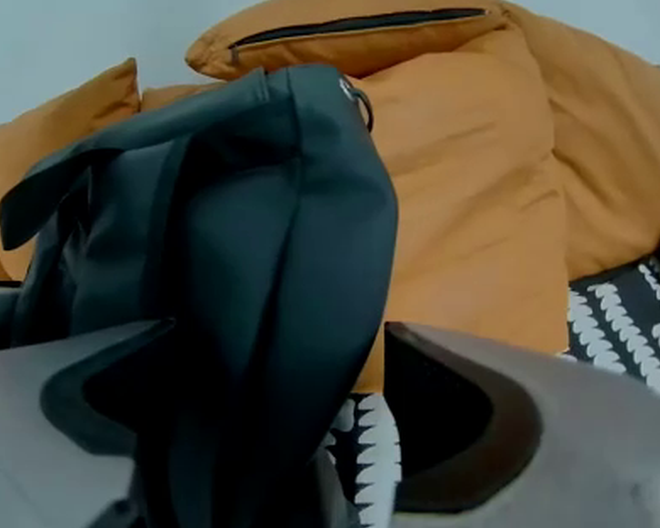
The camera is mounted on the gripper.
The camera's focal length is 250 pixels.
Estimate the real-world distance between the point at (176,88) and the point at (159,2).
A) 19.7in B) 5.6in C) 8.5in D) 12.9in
C)

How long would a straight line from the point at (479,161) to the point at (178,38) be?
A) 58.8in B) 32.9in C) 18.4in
C)

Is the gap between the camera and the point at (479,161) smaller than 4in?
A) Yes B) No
B)

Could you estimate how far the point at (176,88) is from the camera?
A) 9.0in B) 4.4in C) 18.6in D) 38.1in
A)

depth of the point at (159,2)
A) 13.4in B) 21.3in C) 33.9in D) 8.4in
D)

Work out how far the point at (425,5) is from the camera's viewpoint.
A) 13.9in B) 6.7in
B)

